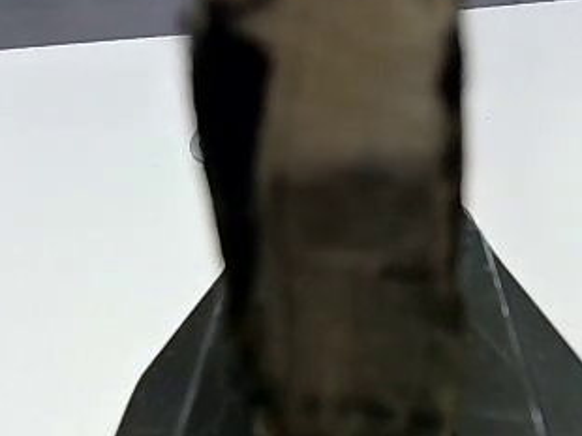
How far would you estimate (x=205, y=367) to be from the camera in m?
0.069

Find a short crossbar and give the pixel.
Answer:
(331, 156)

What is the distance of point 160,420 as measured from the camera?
0.066 metres

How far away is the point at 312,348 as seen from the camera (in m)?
0.053

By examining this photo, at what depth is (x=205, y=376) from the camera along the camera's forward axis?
0.223 ft
